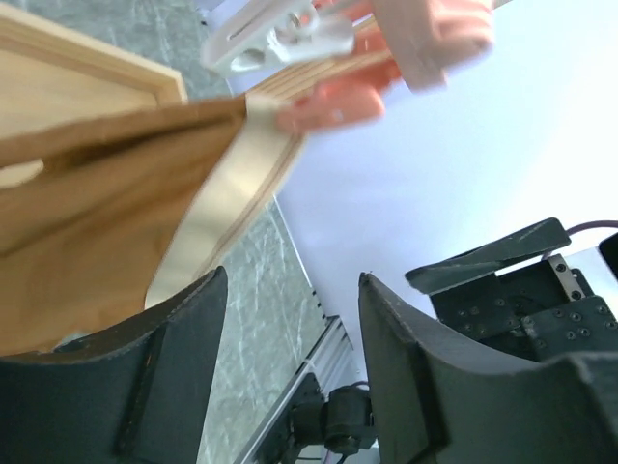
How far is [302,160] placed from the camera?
0.794 metres

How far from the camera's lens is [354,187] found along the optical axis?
0.767m

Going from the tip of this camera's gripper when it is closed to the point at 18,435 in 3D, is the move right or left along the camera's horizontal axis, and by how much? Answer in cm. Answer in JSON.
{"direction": "left", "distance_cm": 3.1}

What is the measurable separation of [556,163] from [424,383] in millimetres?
690

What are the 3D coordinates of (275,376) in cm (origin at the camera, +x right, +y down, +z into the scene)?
(-5.2, 23.3, 61.9)

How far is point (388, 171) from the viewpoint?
73.3 cm

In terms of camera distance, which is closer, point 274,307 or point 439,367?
point 439,367

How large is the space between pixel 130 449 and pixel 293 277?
68.1 cm

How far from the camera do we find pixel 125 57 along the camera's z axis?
1.514 feet

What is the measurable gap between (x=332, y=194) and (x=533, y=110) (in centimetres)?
38.3

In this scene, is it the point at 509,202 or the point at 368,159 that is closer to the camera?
the point at 509,202

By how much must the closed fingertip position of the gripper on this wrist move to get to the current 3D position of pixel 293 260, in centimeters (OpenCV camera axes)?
(-2.4, 3.5, 62.3)

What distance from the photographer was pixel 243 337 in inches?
22.77

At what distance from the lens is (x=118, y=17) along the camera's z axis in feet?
1.764

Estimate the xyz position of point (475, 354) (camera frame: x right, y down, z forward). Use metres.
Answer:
(0.033, 0.023, 0.073)

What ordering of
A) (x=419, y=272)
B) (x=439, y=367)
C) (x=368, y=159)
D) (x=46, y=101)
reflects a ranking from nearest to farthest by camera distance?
(x=439, y=367) → (x=419, y=272) → (x=46, y=101) → (x=368, y=159)

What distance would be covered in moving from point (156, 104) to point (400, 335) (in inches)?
22.24

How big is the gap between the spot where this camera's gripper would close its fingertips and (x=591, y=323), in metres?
0.208

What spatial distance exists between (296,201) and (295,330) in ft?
0.908

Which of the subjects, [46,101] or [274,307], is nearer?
[46,101]

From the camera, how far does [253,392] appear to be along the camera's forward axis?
564 millimetres

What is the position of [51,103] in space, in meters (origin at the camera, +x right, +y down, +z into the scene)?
(-0.281, -0.143, 0.410)

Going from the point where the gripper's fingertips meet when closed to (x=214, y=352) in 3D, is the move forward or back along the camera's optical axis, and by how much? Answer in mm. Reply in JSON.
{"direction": "back", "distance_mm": 20}

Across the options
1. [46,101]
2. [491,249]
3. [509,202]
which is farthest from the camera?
[509,202]

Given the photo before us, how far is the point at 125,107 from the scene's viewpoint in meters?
0.497

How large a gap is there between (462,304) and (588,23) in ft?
1.801

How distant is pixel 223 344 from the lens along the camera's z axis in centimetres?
53.8
